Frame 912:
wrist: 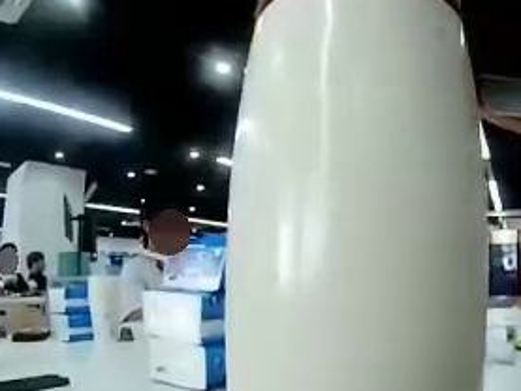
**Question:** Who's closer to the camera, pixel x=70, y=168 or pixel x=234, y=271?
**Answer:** pixel x=234, y=271

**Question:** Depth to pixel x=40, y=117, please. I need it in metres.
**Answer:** 4.559

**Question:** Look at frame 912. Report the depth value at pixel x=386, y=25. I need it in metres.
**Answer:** 0.076

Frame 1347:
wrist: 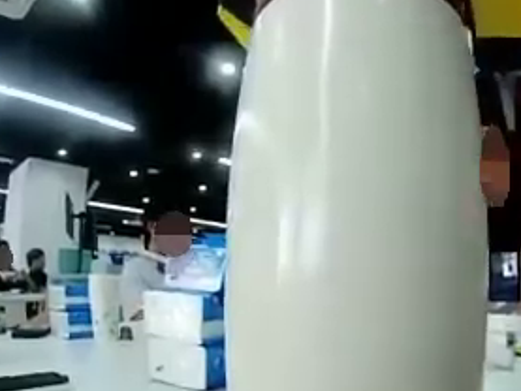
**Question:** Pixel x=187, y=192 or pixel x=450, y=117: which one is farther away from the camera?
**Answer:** pixel x=187, y=192

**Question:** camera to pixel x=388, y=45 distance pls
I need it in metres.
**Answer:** 0.075

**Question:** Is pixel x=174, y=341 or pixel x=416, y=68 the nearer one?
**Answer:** pixel x=416, y=68

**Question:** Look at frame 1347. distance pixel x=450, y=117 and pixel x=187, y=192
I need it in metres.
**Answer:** 6.049

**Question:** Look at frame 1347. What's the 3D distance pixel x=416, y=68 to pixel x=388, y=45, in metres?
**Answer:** 0.007

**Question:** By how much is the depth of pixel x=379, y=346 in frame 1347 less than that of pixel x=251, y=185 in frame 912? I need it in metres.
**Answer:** 0.022

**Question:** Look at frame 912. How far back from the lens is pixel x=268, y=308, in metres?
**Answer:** 0.074

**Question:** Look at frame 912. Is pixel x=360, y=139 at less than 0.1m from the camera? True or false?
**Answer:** True

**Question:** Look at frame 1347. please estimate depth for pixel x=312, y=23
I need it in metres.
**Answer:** 0.081

